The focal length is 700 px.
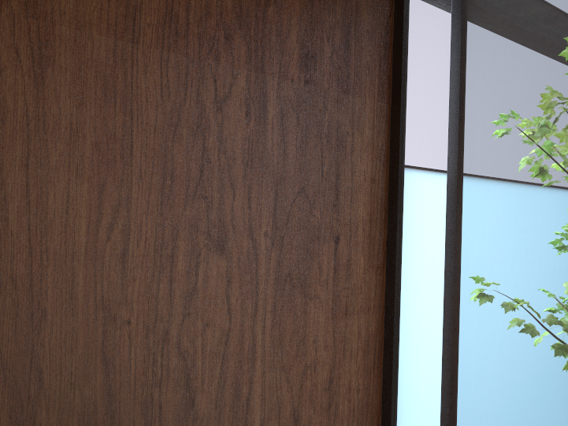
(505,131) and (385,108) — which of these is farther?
(385,108)

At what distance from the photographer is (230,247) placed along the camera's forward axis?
209cm

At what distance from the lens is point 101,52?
5.81ft

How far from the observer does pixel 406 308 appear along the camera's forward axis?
258cm

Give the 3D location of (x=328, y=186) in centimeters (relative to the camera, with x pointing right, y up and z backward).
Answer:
(15, 9, -239)

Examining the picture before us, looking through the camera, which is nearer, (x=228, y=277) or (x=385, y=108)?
(x=228, y=277)

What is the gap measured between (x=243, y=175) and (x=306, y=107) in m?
0.36

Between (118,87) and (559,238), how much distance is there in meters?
1.40

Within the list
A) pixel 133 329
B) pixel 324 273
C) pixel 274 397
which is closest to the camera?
pixel 133 329

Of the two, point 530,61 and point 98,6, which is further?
point 530,61

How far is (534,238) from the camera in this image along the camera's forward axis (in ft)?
7.31

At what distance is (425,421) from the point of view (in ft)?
8.21

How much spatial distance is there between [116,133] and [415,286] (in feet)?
4.15

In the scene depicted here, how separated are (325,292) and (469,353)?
0.53 meters

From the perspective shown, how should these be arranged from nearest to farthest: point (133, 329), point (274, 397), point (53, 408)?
point (53, 408) < point (133, 329) < point (274, 397)

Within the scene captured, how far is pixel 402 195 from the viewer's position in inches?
102

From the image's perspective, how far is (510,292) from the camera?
2281mm

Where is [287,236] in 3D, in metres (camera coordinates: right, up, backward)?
(0.01, -0.08, -2.25)

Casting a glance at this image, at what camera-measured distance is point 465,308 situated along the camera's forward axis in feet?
7.87

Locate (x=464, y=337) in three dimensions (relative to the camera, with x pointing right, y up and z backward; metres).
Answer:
(0.62, -0.43, -2.40)

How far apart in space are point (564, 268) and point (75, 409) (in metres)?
1.48

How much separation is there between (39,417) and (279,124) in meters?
1.08

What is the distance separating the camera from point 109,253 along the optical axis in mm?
1804
